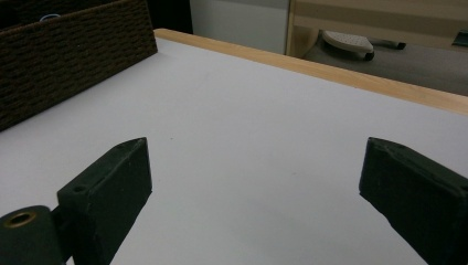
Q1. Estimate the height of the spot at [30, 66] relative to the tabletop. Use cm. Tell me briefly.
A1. It's 7.3 centimeters up.

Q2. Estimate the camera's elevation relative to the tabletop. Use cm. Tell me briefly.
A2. It's 22.5 centimeters up.

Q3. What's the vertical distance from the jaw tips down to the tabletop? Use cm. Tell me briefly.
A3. The tips are 14.4 centimeters up.

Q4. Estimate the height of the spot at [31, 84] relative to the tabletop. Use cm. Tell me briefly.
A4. Its height is 4.7 centimeters.

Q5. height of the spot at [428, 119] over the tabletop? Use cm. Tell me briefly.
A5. Its height is 0.0 centimeters.

